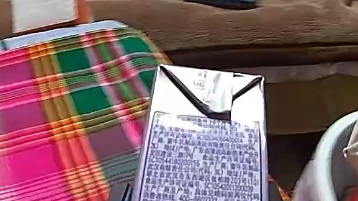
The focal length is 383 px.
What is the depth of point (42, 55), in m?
0.405
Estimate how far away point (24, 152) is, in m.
0.300
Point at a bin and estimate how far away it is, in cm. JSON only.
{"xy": [328, 164], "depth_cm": 31.8}
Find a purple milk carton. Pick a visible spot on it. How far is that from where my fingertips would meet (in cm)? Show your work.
Where the fingertips would meet: pixel (192, 195), depth ~ 13.1 cm
Purple milk carton: pixel (203, 177), depth ~ 10.2 cm
Forward = object depth - fingertip depth = 10.2 - 13.1 = -2.9 cm
Right of the fingertips ~ 0.3 cm
Down from the fingertips ~ -1.3 cm
Distance = sqrt(forward**2 + right**2 + down**2) = sqrt((-2.9)**2 + 0.3**2 + (-1.3)**2) = 3.2 cm
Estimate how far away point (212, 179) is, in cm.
10.2
